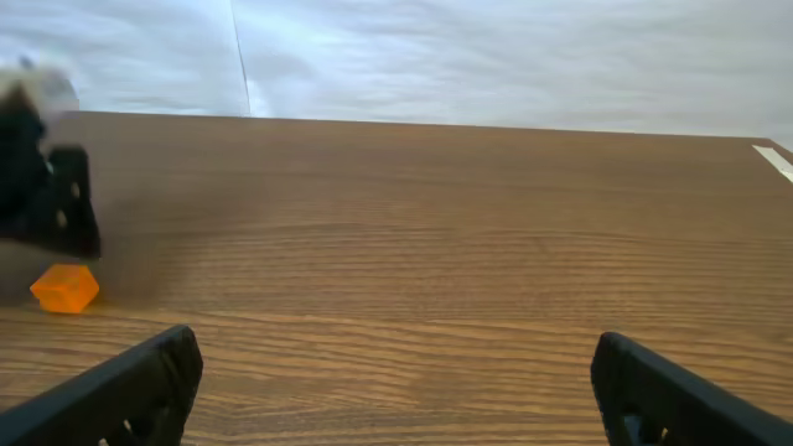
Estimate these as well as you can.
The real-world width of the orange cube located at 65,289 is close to 4 centimetres.
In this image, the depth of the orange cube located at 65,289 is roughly 30 centimetres.
